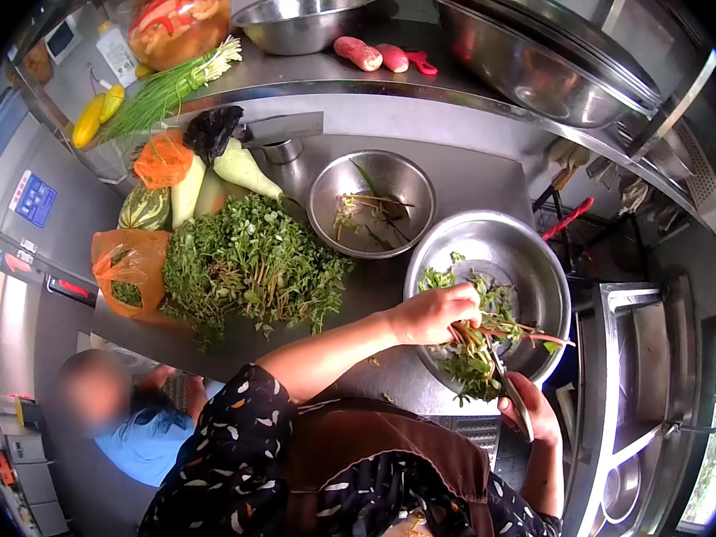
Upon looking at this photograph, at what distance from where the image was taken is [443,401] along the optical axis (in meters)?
0.535

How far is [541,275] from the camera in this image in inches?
21.23

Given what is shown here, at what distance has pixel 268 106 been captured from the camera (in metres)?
0.702

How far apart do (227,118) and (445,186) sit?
0.631 metres

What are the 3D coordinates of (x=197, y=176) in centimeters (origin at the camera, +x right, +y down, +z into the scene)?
(-47.7, -27.9, 68.4)

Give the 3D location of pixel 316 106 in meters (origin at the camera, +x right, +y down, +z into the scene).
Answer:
(-0.118, -0.463, 0.681)

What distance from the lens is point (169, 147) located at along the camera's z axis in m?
0.626

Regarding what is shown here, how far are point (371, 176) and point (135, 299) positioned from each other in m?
0.667

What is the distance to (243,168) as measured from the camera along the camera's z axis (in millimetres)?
656

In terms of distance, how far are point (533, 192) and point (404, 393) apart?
838mm

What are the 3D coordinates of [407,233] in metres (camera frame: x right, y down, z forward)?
(0.119, -0.085, 0.659)

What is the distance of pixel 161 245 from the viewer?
0.547m

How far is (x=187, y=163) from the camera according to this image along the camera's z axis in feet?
2.108

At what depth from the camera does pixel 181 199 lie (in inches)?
25.21

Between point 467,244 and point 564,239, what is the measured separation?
396 mm

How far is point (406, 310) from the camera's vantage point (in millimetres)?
342

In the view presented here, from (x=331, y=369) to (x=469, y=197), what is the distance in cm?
62.0
